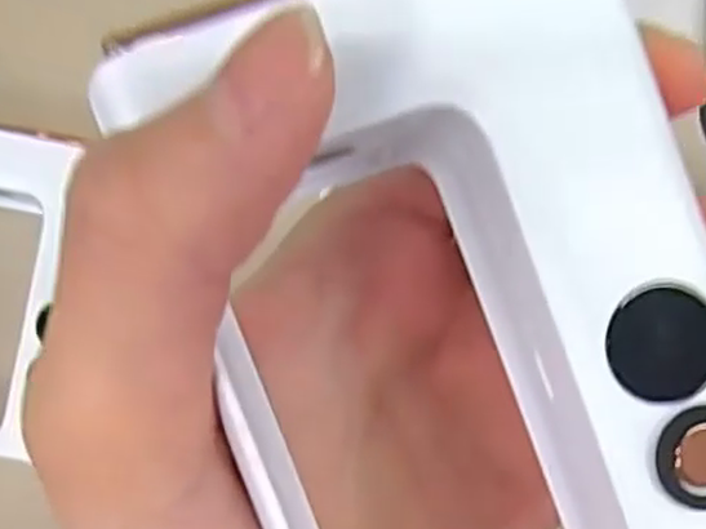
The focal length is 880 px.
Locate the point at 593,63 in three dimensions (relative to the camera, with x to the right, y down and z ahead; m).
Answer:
(0.028, -0.023, 0.107)

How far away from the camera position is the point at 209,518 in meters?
0.102

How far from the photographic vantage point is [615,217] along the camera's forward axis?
106 millimetres

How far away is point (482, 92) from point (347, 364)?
0.048m

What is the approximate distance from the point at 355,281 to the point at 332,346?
0.010 meters

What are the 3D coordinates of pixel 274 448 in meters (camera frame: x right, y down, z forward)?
(-0.011, 0.025, 0.118)

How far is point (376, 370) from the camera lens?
0.448 ft

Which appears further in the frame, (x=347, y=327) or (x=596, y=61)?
(x=347, y=327)

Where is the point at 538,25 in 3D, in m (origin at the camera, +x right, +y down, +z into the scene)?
(0.022, -0.028, 0.106)

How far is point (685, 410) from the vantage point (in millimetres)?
105

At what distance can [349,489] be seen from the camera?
13.3cm

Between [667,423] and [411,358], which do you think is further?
[411,358]

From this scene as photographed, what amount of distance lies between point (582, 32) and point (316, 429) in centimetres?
6.6

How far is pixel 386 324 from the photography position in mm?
134

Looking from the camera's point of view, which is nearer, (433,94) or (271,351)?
(433,94)

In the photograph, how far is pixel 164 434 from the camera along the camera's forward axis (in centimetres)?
9.7

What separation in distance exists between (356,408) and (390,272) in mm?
22

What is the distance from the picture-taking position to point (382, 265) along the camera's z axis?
13.2cm

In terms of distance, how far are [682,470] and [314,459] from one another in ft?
0.173

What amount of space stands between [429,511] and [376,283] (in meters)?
0.040

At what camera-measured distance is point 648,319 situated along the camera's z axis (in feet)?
0.346
